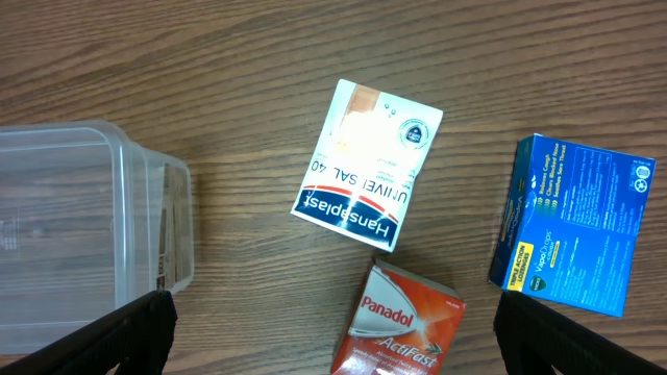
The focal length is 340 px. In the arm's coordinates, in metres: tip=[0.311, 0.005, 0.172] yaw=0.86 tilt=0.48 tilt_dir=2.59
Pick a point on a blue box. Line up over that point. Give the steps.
Blue box: pixel (579, 186)
Spot straight below the gripper: (350, 237)
Offset right in the image ≈ 0.160 m
Offset up in the image ≈ 0.040 m
Image right, in the arm's axes = (cos(yaw), sin(yaw)) = (cos(0.86), sin(0.86)) = (0.652, 0.758)
Image up, in the arm's axes = (-sin(yaw), cos(yaw)) = (-0.758, 0.652)
Move = offset right × image right + offset up × image up = 0.160 × (0.652, 0.758) + 0.040 × (-0.758, 0.652) = (0.074, 0.147) m
Target = tip + move = (0.311, 0.005) + (0.074, 0.147) = (0.385, 0.152) m
Length of the move = √(0.074² + 0.147²) = 0.165 m
Lined up before the move (within 0.02 m)? 0.165 ≥ 0.02, so no
